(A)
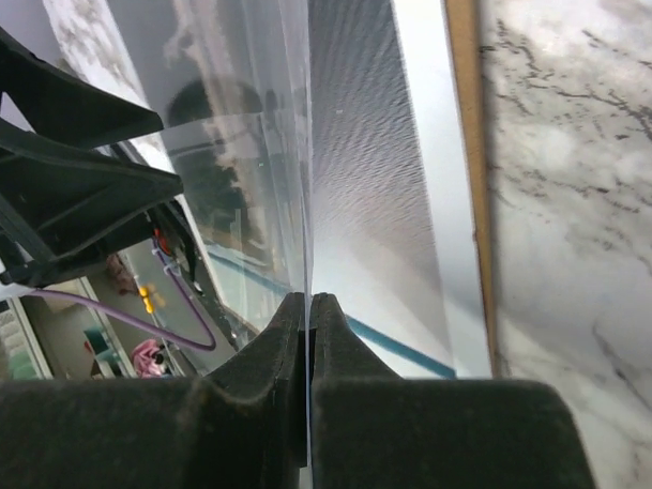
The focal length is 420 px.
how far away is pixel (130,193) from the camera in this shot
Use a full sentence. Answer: As far as I can tell, pixel (130,193) is 9.5 inches from the camera.
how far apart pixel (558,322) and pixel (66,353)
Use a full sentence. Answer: Pixel (558,322) and pixel (66,353) are 104.8 inches apart.
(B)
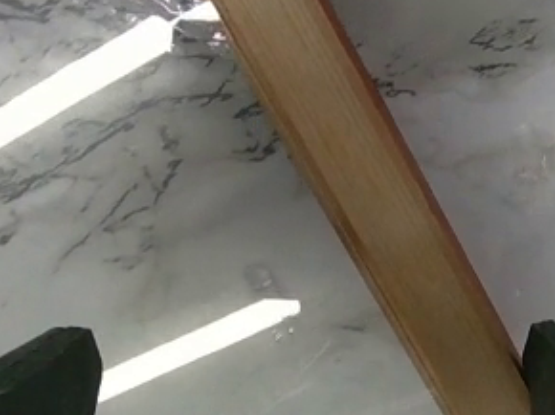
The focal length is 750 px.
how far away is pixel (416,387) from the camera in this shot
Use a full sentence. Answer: Measured from the camera, pixel (416,387) is 7.3 inches away.
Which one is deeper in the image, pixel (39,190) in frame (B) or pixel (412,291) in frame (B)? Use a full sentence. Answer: As for pixel (412,291) in frame (B) and pixel (39,190) in frame (B), the farther away is pixel (39,190) in frame (B).
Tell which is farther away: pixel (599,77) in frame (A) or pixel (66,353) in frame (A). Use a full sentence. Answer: Between pixel (66,353) in frame (A) and pixel (599,77) in frame (A), the one that lies farther from the camera is pixel (66,353) in frame (A).
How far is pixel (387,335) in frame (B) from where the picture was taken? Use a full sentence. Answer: Looking through the camera, pixel (387,335) in frame (B) is about 7.1 inches away.
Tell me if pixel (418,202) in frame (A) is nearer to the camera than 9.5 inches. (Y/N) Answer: Y
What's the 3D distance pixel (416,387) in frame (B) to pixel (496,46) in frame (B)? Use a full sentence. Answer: The estimated distance from pixel (496,46) in frame (B) to pixel (416,387) in frame (B) is 3.3 inches.
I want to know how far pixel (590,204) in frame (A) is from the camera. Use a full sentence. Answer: The distance from the camera to pixel (590,204) in frame (A) is 4.0 inches.
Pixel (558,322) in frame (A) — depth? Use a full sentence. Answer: The range from the camera to pixel (558,322) in frame (A) is 4.8 inches.
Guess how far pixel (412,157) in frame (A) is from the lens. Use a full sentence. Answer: The depth of pixel (412,157) in frame (A) is 5.4 inches.
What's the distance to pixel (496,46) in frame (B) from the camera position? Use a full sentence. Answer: From the lens, pixel (496,46) in frame (B) is about 6.2 inches away.
